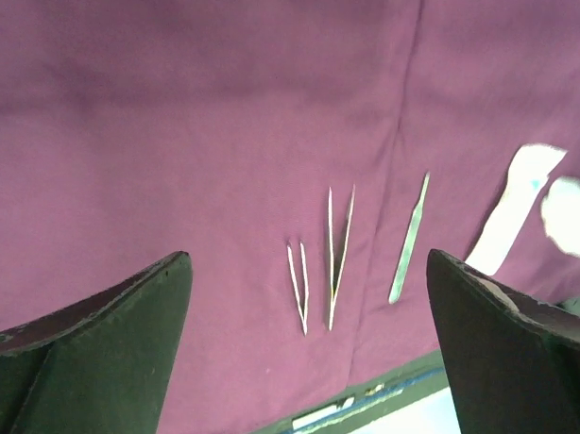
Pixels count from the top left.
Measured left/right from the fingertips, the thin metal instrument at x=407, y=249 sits 78 mm to the right.
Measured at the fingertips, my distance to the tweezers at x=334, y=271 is 154 mm.
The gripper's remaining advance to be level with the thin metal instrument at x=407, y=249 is 100 mm.
